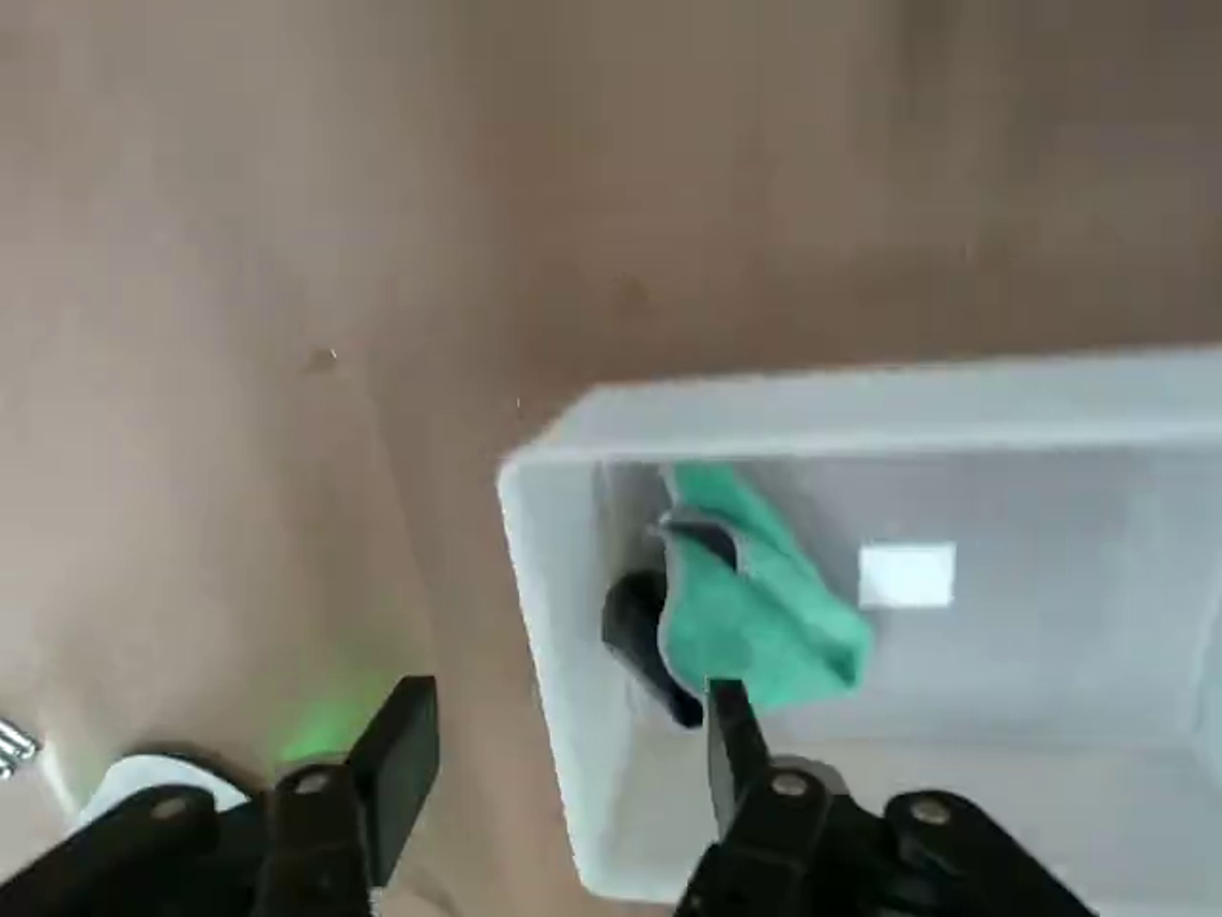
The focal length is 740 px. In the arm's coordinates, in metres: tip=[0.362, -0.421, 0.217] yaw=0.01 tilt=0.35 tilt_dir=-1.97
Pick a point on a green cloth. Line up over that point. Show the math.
Green cloth: at (757, 619)
Where the gripper would land: (662, 403)
Error right in the picture ≈ 0.048 m
Error up in the picture ≈ -0.104 m
Picture right, in the arm's axes = (cos(yaw), sin(yaw)) = (cos(0.01), sin(0.01)) = (1.000, 0.010)
Picture up, in the arm's axes = (-sin(yaw), cos(yaw)) = (-0.010, 1.000)
Move = error right * picture right + error up * picture up = 0.048 * (1.000, 0.010) + (-0.104) * (-0.010, 1.000) = (0.049, -0.104) m
New position = tip + move = (0.362, -0.421) + (0.049, -0.104) = (0.411, -0.525) m
Distance to move = sqrt(0.049^2 + (-0.104)^2) = 0.115 m
Lined up before moving (within 0.02 m)? 0.115 >= 0.02, so no
